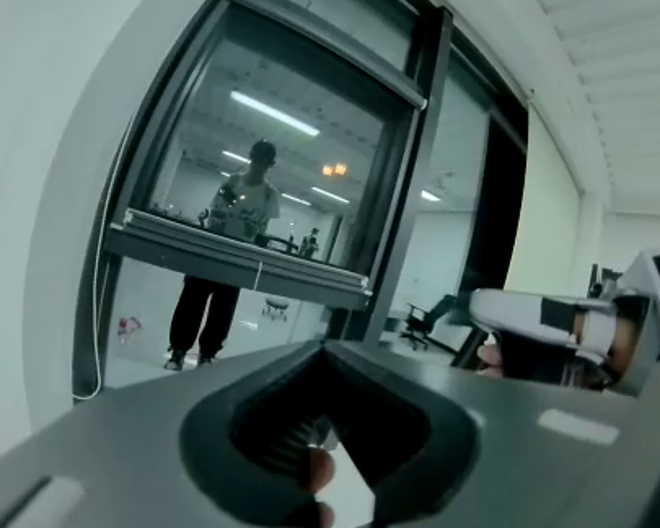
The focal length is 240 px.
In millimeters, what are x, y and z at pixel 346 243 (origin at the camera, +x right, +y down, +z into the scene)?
(53, -66, 799)

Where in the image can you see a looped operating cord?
[96, 315]

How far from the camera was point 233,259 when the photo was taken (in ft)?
1.97

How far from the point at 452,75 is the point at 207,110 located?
1.24m

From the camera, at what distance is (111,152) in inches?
14.79

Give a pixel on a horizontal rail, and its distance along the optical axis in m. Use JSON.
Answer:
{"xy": [245, 245], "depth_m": 0.608}

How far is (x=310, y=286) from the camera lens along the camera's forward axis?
0.71 m

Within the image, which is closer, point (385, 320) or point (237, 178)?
point (237, 178)

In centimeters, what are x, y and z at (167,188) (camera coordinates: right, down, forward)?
(-40.4, -17.7, 51.9)

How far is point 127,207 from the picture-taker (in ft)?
1.47

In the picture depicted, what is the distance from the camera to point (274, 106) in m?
0.60

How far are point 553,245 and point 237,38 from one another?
2.39 m

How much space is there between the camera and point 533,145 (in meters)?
1.22

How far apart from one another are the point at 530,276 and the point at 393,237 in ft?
4.16

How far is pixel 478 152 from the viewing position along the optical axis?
1.20 meters

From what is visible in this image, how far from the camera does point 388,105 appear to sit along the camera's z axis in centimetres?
75.6

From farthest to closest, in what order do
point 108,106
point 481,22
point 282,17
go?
1. point 481,22
2. point 282,17
3. point 108,106

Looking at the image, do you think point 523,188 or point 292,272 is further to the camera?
point 523,188

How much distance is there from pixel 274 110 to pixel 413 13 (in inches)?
39.05
